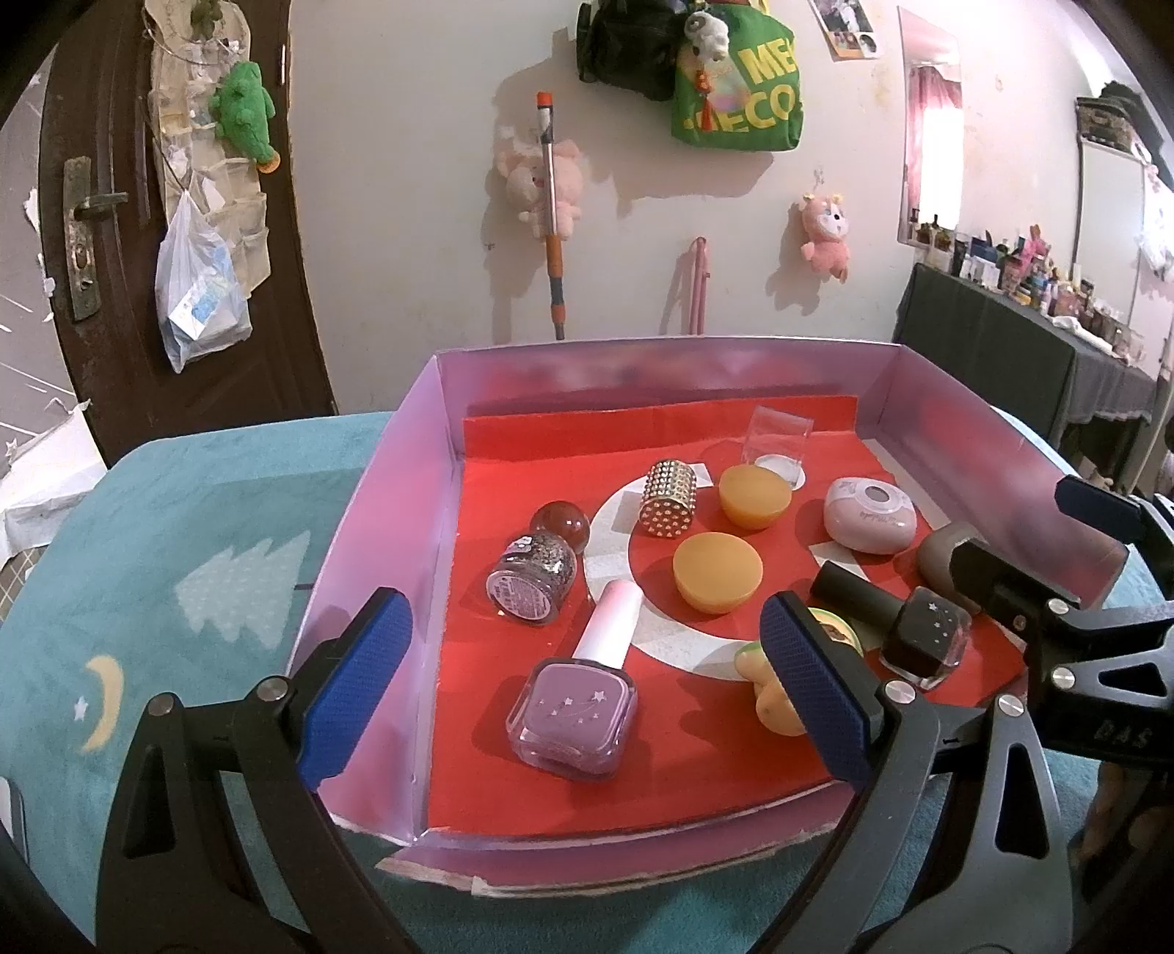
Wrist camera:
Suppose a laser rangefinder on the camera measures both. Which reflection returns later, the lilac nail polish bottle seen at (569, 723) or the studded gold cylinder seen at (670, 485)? The studded gold cylinder.
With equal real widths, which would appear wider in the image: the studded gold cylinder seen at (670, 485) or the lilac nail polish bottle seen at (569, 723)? The lilac nail polish bottle.
